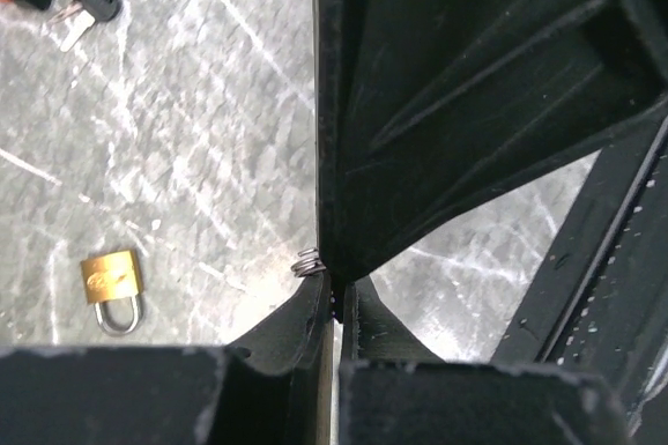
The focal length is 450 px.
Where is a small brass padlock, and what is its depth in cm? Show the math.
Pixel: (112, 277)
Edges: (107, 255), (123, 335)
Apparent size = √((123 − 107)² + (335 − 255)²) = 82 px
Actual size ≈ 5.9 cm
Distance from the camera = focal length × actual size / apparent size = 450 × 5.9 / 82 = 32.4 cm
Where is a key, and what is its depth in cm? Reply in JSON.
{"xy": [99, 4], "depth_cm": 32.2}
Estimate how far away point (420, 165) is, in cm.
8.9
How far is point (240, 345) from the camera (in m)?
0.079
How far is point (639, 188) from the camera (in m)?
0.322
